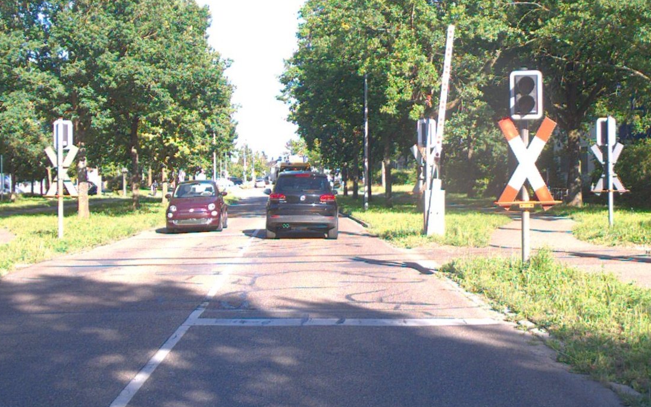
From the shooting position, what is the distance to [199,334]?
9.29 meters

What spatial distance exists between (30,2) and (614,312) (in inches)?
1097

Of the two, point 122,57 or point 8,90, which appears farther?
point 122,57

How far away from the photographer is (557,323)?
953 cm

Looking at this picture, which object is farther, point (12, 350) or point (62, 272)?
point (62, 272)

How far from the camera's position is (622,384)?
6.98 metres

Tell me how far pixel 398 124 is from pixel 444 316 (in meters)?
41.2

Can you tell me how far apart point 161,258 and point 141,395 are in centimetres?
1216

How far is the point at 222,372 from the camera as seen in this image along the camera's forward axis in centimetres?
746

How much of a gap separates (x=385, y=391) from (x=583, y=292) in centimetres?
444

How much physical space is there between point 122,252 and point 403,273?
786 cm

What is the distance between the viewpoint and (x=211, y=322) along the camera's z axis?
10.1 metres

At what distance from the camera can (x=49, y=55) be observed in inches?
1433

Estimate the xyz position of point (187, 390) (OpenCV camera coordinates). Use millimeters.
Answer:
(-976, 1260, 6859)

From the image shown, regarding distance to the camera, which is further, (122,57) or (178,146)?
(178,146)

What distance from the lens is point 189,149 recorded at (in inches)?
2249

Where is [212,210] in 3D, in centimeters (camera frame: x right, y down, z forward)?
(-332, 21, 2842)

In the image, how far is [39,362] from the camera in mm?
8050

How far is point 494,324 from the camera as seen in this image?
392 inches

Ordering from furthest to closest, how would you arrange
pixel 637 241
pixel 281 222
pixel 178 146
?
1. pixel 178 146
2. pixel 281 222
3. pixel 637 241

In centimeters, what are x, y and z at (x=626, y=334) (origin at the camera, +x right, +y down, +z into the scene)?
(266, 110, 848)

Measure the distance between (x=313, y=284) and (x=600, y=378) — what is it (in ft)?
22.4

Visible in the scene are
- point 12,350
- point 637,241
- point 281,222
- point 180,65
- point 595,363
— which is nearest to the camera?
point 595,363
